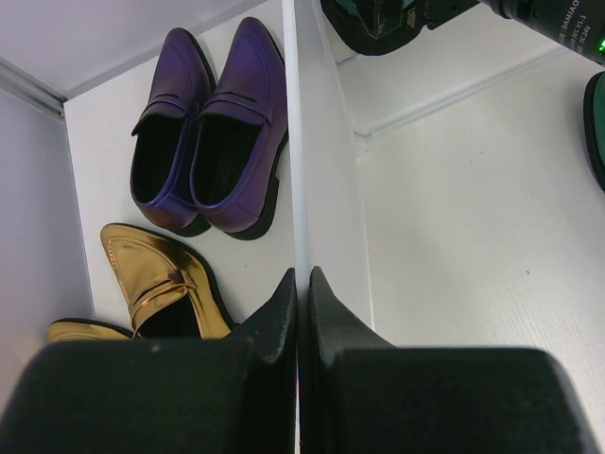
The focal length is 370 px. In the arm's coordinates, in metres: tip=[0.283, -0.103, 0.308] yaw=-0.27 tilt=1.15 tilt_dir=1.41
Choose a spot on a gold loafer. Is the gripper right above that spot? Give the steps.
Gold loafer: pixel (168, 286)
Spot straight below the gripper: (368, 308)
Error right in the picture ≈ -0.217 m
Error up in the picture ≈ 0.025 m
Picture right, in the arm's axes = (cos(yaw), sin(yaw)) = (cos(-0.27), sin(-0.27)) = (0.964, -0.267)
Picture up, in the arm's axes = (-sin(yaw), cos(yaw)) = (0.267, 0.964)
Move = error right · picture right + error up · picture up = -0.217 · (0.964, -0.267) + 0.025 · (0.267, 0.964) = (-0.203, 0.082) m
Goal = tip + move = (0.283, -0.103) + (-0.203, 0.082) = (0.080, -0.021) m
Length of the move = √((-0.203)² + 0.082²) = 0.219 m
Lined up (within 0.02 m)? 0.219 ≥ 0.02, so no
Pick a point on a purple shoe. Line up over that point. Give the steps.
Purple shoe: pixel (242, 132)
Spot straight below the gripper: (368, 308)
Error right in the picture ≈ -0.137 m
Error up in the picture ≈ 0.209 m
Picture right, in the arm's axes = (cos(yaw), sin(yaw)) = (cos(-0.27), sin(-0.27)) = (0.964, -0.267)
Picture up, in the arm's axes = (-sin(yaw), cos(yaw)) = (0.267, 0.964)
Move = error right · picture right + error up · picture up = -0.137 · (0.964, -0.267) + 0.209 · (0.267, 0.964) = (-0.076, 0.238) m
Goal = tip + move = (0.283, -0.103) + (-0.076, 0.238) = (0.207, 0.135) m
Length of the move = √((-0.076)² + 0.238²) = 0.250 m
Lined up before the move (within 0.02 m)? 0.250 ≥ 0.02, so no
